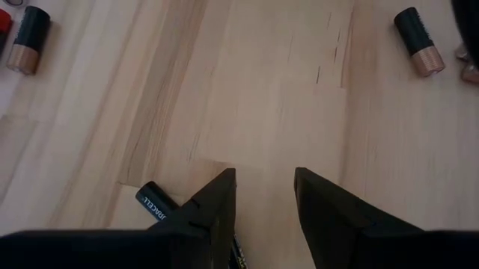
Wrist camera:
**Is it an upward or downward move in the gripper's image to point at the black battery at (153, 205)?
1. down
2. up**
1

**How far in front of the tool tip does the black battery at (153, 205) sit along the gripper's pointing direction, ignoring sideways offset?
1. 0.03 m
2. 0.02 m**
2

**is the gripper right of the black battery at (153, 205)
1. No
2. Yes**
2

